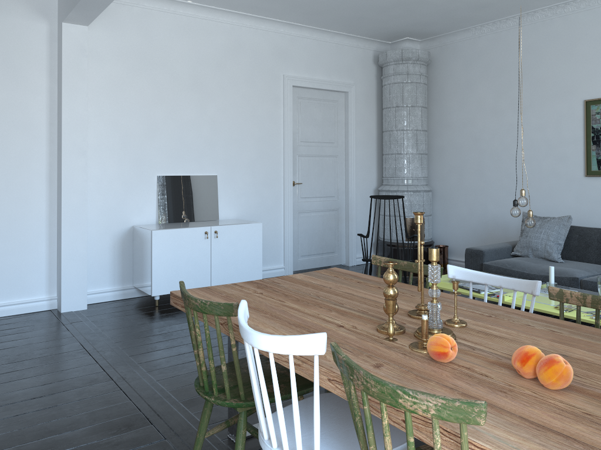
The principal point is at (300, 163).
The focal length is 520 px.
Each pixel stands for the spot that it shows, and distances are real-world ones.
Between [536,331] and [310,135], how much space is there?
4.99 metres

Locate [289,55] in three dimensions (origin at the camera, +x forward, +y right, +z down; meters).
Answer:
(6.44, -0.14, -1.35)

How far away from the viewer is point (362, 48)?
716 cm

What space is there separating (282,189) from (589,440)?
5.33 metres

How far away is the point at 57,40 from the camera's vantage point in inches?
192

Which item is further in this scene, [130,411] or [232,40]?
[232,40]

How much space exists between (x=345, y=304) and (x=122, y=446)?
4.16 feet

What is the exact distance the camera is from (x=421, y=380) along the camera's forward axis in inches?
55.1

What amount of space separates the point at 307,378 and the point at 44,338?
127 inches

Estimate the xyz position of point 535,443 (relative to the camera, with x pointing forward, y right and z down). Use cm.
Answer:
(107, 49, 58)

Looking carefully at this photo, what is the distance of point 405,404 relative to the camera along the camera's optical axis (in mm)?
1113

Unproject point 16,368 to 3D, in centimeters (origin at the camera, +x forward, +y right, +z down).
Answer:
(337, -185, 134)

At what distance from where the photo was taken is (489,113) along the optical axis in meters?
6.43

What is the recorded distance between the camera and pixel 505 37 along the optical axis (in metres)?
6.26

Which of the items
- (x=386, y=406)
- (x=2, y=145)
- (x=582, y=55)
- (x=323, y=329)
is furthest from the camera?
(x=582, y=55)

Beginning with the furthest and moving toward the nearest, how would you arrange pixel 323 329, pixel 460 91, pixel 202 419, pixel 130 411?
1. pixel 460 91
2. pixel 130 411
3. pixel 202 419
4. pixel 323 329

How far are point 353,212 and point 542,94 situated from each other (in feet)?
8.99

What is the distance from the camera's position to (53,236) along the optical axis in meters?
4.83

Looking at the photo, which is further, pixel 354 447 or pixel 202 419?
pixel 202 419

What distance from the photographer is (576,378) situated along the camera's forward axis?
1.42 meters

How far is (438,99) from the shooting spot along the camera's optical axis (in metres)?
7.08

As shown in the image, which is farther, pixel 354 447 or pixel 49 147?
pixel 49 147

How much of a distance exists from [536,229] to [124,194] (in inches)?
165
